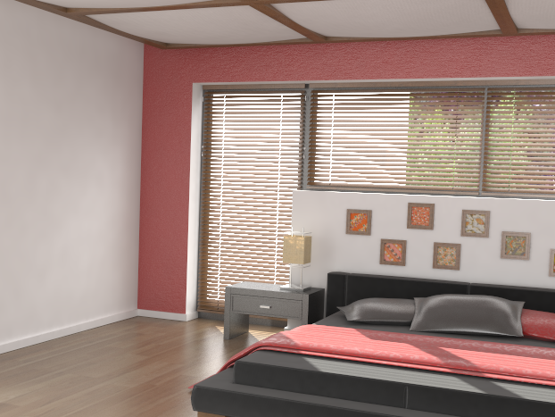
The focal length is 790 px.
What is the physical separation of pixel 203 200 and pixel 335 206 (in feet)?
4.38

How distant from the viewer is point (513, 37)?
235 inches

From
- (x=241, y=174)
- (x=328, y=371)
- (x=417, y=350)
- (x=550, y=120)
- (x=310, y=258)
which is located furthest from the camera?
(x=241, y=174)

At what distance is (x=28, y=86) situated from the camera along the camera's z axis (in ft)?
18.5

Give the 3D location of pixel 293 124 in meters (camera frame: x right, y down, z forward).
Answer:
(0.13, -0.71, 6.80)

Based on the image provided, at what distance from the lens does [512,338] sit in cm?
516

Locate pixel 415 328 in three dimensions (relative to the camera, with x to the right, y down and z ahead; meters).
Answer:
(0.92, 0.80, 5.29)

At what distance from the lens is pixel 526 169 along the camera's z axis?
6114 mm

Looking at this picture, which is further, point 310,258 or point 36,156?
point 310,258

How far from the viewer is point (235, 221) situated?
275 inches

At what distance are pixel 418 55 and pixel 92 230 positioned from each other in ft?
9.68

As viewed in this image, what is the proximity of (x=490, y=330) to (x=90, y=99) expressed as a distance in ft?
11.6

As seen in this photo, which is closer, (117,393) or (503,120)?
(117,393)

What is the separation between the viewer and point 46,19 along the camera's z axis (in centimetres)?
579

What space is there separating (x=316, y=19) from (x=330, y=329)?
6.69 feet

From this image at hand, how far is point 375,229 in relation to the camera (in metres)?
6.26

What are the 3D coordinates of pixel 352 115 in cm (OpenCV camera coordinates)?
(62, -77, 661)

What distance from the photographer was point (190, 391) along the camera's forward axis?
4682mm

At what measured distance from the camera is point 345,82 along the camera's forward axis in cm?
659

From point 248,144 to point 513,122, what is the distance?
2205mm

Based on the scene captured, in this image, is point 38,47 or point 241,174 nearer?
point 38,47

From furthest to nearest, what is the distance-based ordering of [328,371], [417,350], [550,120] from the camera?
[550,120] → [417,350] → [328,371]

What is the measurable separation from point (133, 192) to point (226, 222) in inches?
34.4
